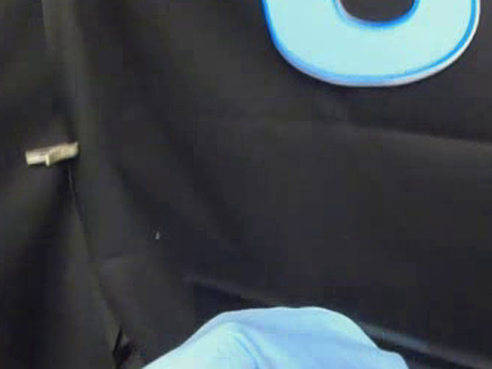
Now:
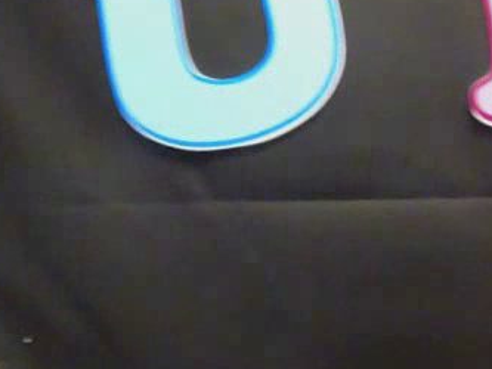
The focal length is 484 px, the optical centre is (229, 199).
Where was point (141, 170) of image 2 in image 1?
[288, 93]
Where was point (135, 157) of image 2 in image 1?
[283, 82]
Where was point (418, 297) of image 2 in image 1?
out of view
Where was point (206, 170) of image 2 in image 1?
[348, 101]
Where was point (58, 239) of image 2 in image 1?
[205, 150]
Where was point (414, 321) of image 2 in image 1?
out of view
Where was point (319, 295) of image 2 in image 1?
[433, 222]
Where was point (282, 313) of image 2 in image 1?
[400, 233]
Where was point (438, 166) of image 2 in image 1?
out of view
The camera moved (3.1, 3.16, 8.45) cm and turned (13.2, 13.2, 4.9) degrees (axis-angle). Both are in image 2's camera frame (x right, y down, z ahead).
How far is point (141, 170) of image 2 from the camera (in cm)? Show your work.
Match in image 1: (288, 93)
Lens distortion: too large to triangulate
Depth by eye ≈ 59.0 cm
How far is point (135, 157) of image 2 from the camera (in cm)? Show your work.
Match in image 1: (283, 82)
Lens distortion: too large to triangulate
Depth by eye ≈ 59.0 cm
